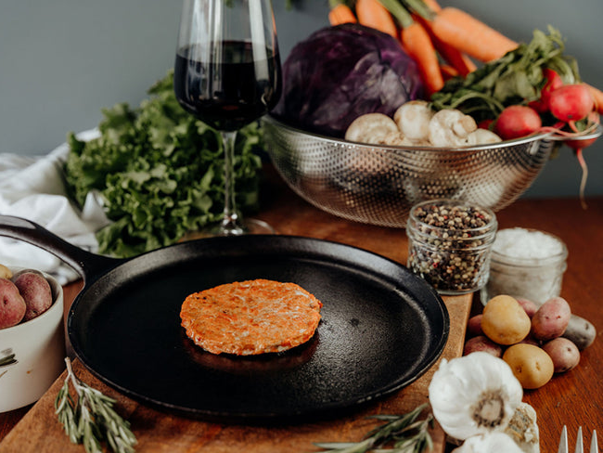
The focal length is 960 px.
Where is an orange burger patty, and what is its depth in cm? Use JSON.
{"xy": [250, 317], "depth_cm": 66.4}
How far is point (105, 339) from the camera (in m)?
0.654
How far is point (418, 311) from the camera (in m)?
0.689
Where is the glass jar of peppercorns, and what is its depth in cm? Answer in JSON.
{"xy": [451, 244], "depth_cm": 71.8}
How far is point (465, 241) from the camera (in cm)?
71.5
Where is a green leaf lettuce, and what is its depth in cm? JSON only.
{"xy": [158, 172], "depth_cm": 84.0}
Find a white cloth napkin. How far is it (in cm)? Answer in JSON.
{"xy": [30, 203], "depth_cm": 85.5}
